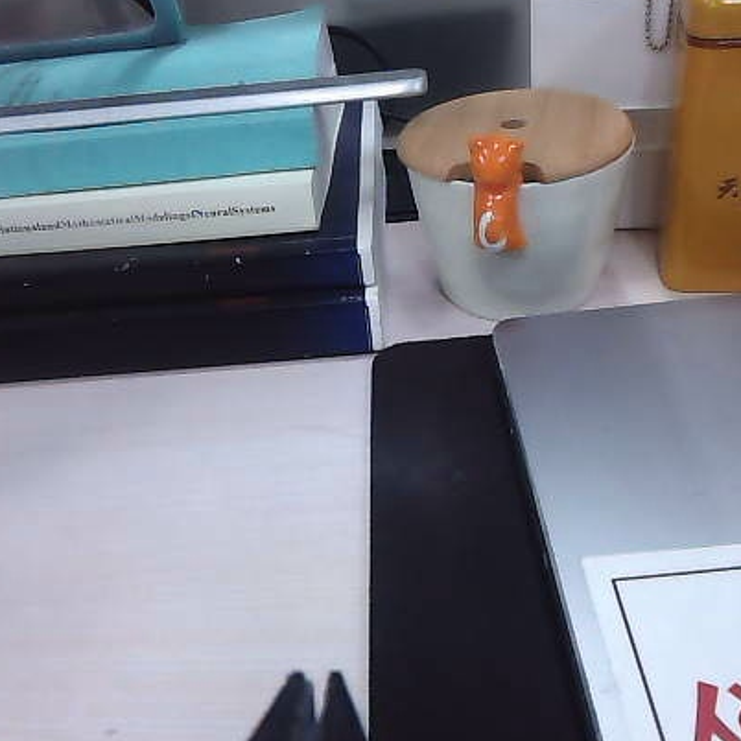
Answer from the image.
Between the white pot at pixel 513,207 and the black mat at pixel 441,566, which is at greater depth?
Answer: the white pot
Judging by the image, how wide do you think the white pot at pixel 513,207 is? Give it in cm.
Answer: 8.8 cm
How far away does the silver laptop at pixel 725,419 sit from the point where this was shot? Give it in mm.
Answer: 299 mm
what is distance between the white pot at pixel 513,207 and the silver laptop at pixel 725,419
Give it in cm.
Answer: 11.5 cm
